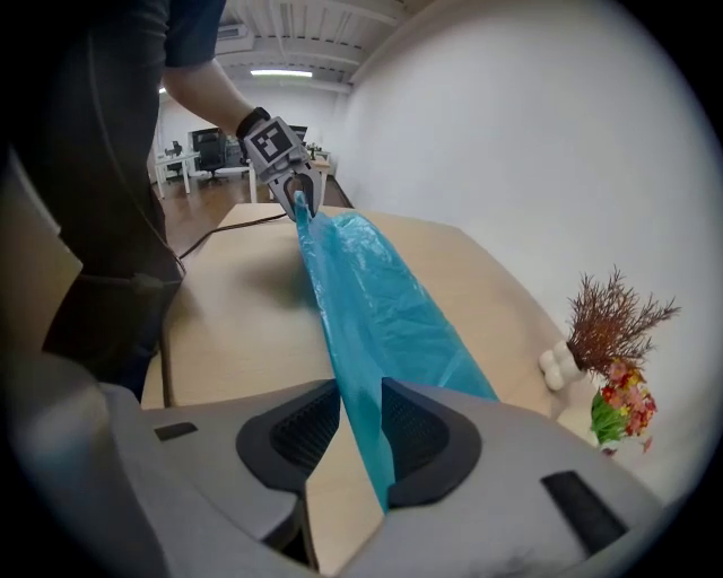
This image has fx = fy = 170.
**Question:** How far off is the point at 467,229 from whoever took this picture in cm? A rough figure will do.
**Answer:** I'd estimate 79cm.

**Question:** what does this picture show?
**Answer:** a person in dark clothes is using grippers to hold a blue plastic sheet or bag stretched out over a light wooden table.

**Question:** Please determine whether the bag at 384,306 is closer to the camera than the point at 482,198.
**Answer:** Yes.

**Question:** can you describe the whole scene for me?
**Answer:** a fisheye view looks over a light wooden table where two grippers hold opposite ends of some thin blue plastic. a person in dark clothes stands on the left, and a white vase with reddish brown sprigs sits near colourful flowers on the right. behind them is a white room with an office chair, desks and a ceiling light.

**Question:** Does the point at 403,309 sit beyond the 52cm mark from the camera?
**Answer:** No.

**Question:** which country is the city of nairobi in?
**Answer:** nairobi is in kenya.

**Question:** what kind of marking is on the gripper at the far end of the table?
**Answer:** it has a square black and white marker, like a simple code tag.

